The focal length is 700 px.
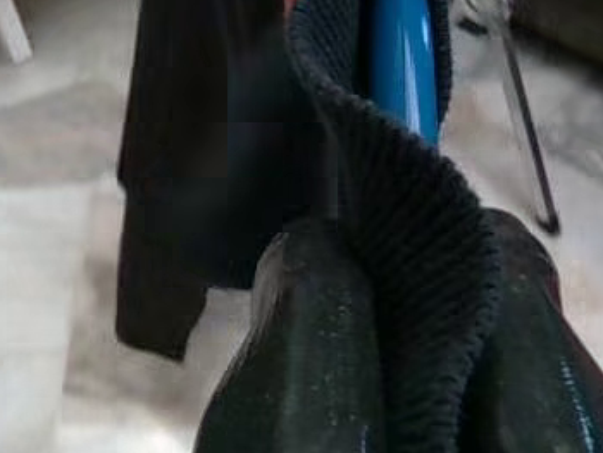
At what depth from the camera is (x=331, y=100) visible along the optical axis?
0.237 feet

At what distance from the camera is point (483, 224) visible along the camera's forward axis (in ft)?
0.206

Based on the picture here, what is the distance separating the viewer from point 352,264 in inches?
2.92

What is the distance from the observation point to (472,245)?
0.063 metres

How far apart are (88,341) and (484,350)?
0.910 m

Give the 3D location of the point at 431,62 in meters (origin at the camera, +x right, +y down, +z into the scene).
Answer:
(0.020, -0.026, 0.107)

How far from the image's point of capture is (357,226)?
0.244 feet

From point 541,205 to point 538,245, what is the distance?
3.069ft

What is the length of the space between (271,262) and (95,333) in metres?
0.893

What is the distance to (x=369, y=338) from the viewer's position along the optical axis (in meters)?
0.065

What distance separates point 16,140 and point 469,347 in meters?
1.201

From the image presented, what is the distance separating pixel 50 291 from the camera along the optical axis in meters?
0.964

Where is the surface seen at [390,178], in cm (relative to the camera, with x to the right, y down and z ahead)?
(0.9, -0.5, 6.8)

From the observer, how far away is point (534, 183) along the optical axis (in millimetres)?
939

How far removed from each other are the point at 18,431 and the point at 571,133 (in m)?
0.921

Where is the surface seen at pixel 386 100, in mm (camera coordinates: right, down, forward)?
(12, -18, 99)

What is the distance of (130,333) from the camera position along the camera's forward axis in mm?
784
